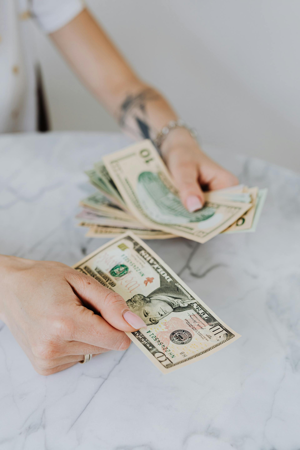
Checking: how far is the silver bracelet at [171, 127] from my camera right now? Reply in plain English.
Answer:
The depth is 0.687 m.
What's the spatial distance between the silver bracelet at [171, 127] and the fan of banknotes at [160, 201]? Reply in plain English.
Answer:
Somewhere around 0.137 m.
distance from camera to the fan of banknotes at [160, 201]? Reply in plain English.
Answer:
About 0.606 m from the camera.
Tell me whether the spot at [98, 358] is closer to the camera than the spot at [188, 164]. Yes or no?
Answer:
Yes
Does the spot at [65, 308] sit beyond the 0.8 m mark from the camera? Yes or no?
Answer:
No
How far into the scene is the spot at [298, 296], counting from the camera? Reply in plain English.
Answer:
It's 0.502 m away.
